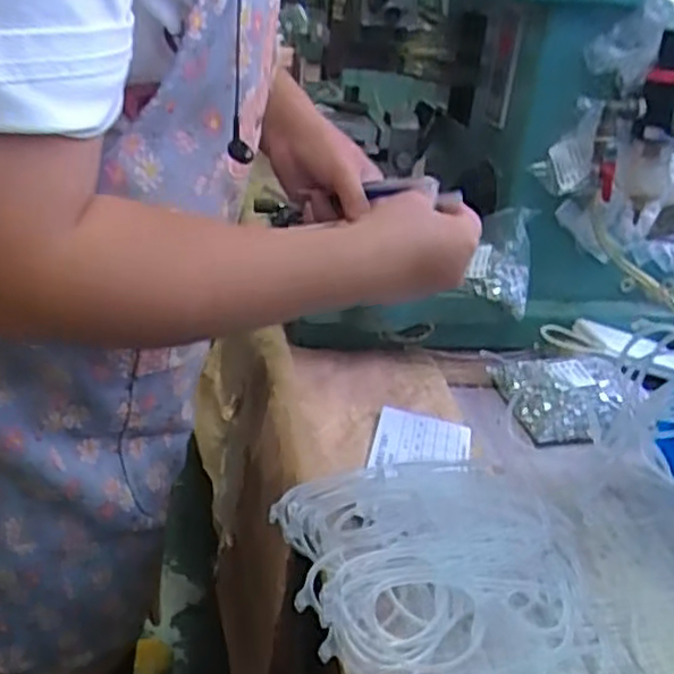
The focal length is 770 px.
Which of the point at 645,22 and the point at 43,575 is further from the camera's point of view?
the point at 645,22

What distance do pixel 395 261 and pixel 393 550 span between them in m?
0.174

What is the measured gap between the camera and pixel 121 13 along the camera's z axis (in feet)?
1.101

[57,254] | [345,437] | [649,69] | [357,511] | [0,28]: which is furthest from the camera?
[649,69]

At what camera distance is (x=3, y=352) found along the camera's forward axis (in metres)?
0.463

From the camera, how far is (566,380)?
0.664 meters

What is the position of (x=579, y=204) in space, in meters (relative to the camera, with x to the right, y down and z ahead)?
(0.224, -0.121, 0.730)

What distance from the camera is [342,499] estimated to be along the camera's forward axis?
477mm

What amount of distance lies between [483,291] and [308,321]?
0.527 feet

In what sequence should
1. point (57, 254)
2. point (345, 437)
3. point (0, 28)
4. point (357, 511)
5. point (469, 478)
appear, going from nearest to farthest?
point (0, 28)
point (57, 254)
point (357, 511)
point (469, 478)
point (345, 437)

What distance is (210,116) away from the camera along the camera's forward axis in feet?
1.486

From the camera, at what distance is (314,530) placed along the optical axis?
0.460 m

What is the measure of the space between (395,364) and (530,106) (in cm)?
26.9

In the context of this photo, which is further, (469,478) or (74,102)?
(469,478)

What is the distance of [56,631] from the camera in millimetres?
598

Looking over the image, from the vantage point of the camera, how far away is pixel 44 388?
497 mm

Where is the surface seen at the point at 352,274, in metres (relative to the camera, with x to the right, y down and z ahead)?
(0.009, -0.038, 0.471)

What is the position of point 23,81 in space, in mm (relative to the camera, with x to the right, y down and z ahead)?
(-123, -100, 301)

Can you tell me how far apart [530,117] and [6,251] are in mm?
529

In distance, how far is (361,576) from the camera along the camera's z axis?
412 millimetres

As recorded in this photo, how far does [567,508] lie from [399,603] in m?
0.177

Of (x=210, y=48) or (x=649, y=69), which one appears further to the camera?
(x=649, y=69)

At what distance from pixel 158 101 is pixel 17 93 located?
0.382ft
